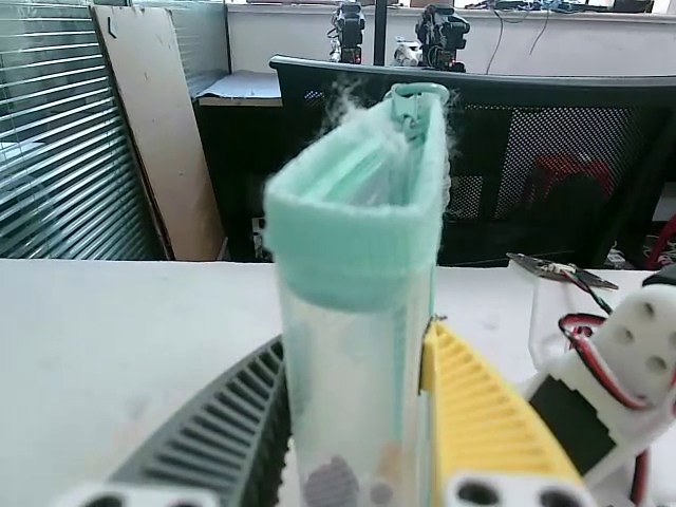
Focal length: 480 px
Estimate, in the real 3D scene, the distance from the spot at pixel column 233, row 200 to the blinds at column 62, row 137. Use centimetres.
roughly 72.6 centimetres
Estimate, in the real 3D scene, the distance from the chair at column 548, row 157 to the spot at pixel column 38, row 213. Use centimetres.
roughly 70.6 centimetres
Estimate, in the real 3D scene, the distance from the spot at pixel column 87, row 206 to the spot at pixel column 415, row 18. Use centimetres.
roughly 130.4 centimetres
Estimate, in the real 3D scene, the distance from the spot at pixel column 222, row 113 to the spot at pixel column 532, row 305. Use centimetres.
roughly 120.3 centimetres
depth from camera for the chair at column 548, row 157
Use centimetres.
About 53.1 centimetres from the camera.
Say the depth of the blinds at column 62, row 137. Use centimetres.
Maybe 75.9 centimetres.
